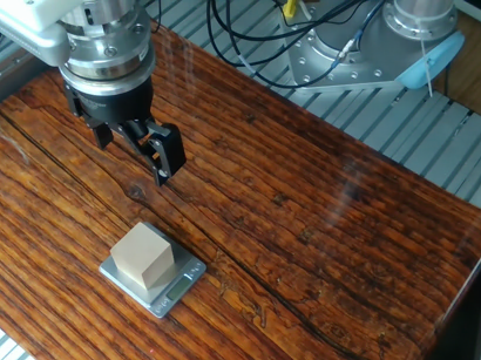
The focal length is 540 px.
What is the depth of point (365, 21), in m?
0.899
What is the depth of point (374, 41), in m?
0.899
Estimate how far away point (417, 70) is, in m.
0.863
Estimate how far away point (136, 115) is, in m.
0.533
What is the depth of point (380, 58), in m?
0.907
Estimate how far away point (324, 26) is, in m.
0.974
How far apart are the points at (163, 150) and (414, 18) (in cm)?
48.3
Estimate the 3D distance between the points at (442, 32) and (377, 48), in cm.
11.1
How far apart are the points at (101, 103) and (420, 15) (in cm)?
52.6
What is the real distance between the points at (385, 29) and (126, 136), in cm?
50.8
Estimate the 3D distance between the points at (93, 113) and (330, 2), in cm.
56.6
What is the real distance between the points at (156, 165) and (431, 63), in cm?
50.7
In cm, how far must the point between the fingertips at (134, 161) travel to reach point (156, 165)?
7.3
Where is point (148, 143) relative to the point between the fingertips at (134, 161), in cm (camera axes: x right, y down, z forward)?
2.8, -1.3, -6.8
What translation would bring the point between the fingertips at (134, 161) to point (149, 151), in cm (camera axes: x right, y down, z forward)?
2.9, -0.4, -6.9
